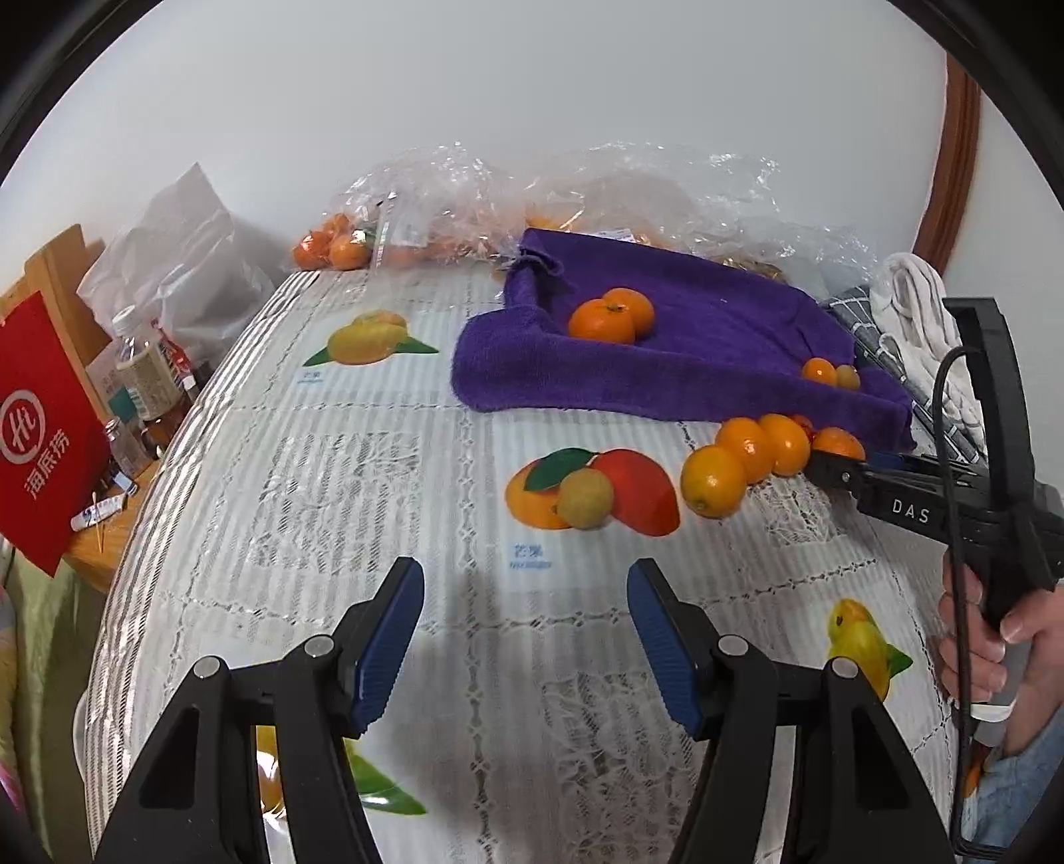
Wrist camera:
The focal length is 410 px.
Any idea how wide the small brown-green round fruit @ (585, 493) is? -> ~23 mm
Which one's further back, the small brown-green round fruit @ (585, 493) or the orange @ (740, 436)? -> The orange
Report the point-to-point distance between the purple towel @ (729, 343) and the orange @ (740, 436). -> ~150 mm
